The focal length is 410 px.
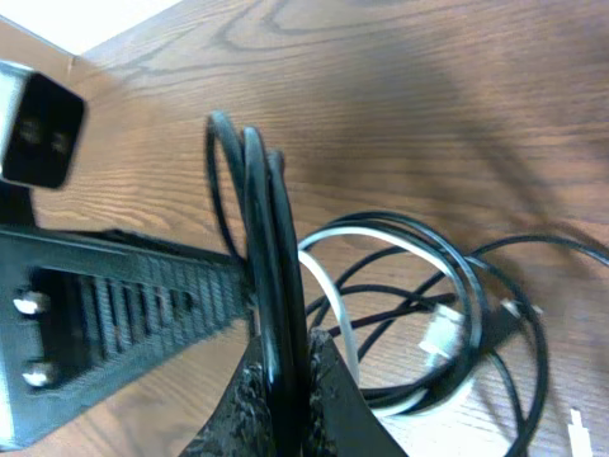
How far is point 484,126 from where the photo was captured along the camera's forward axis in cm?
28.8

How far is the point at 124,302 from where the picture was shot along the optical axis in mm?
123

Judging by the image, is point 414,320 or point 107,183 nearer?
point 414,320

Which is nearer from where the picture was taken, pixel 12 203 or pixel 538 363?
pixel 12 203

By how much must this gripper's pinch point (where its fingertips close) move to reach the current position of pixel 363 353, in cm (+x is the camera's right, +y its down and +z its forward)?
(4.8, 5.6, 20.6)

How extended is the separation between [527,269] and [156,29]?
619mm

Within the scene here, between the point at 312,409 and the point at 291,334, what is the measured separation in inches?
0.65

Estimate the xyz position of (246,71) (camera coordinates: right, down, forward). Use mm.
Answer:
(-66, -178, 462)

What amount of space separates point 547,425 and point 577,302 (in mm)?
69

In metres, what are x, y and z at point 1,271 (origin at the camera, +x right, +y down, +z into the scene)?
(-0.087, 0.012, 0.113)

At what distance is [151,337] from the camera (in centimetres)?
12.4

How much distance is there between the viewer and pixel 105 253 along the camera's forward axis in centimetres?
12.1

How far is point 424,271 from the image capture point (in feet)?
0.951

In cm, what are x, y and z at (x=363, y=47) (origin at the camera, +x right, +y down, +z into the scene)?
(5.2, -16.1, 36.9)

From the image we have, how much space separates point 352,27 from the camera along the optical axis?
0.383 m

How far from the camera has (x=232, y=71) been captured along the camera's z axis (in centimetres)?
47.9

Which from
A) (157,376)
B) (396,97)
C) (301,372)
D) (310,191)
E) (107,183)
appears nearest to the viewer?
(301,372)

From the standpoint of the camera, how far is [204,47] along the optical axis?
1.734 ft

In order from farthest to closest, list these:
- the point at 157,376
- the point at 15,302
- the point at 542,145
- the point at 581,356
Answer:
1. the point at 157,376
2. the point at 542,145
3. the point at 581,356
4. the point at 15,302

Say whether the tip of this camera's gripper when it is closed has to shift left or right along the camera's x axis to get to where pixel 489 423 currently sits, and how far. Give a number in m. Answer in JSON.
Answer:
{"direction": "right", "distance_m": 0.114}

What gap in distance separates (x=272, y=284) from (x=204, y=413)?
351 millimetres

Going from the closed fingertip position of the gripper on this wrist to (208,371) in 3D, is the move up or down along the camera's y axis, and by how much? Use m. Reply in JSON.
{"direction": "down", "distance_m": 0.102}

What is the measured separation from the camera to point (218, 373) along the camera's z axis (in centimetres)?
38.2

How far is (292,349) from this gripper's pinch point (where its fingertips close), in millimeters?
19

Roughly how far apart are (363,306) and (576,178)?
0.517 ft

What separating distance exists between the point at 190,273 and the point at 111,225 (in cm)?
50.8

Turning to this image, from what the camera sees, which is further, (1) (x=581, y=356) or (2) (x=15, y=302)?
(1) (x=581, y=356)
